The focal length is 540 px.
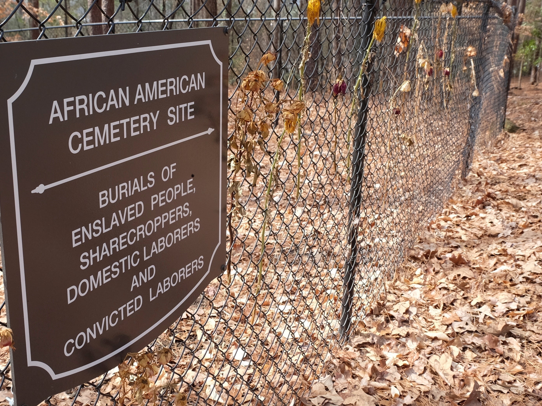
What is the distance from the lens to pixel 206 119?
5.65 ft

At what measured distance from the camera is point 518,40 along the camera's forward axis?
26.2 meters

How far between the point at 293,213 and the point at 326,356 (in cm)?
107

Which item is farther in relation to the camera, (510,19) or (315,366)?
(510,19)

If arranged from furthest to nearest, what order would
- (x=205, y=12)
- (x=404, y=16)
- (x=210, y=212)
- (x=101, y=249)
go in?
(x=205, y=12) > (x=404, y=16) > (x=210, y=212) > (x=101, y=249)

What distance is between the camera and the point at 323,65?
284 centimetres

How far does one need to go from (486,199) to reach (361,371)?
10.8 ft

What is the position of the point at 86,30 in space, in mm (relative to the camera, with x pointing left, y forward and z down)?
(2841, 7958, -2669)

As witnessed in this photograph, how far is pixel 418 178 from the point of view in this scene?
17.1 ft

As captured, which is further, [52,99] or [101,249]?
[101,249]

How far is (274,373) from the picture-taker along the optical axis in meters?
2.92

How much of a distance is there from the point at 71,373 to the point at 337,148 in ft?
7.58

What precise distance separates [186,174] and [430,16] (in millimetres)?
3517

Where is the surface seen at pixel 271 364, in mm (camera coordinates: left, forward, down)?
(9, 3235, 935)

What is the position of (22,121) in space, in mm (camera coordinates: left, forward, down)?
(522, 1080, -171)

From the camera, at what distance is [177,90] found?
5.08ft

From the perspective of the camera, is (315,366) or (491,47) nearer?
(315,366)

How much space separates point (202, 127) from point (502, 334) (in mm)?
2561

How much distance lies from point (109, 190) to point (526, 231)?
14.5ft

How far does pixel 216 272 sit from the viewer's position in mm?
2012

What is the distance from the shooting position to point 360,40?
310 centimetres

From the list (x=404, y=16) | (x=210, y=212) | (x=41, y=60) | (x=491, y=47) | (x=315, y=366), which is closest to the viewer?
(x=41, y=60)

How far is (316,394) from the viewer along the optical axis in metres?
2.95
